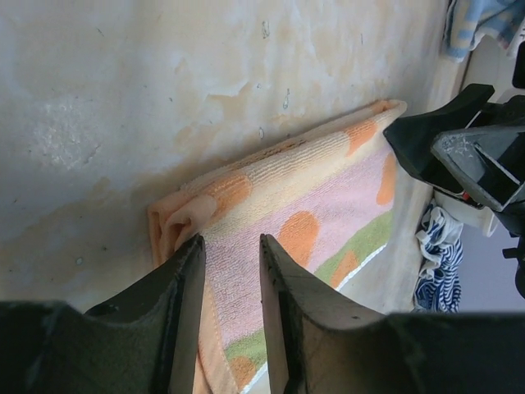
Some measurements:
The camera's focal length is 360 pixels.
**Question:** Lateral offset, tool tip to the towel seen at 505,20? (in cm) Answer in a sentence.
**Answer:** Taken left-right from the claw, the towel seen at 505,20 is located 28.2 centimetres right.

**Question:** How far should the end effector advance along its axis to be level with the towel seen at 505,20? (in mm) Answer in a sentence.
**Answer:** Looking down the gripper's axis, the fingertips are behind the towel seen at 505,20 by 290 millimetres.

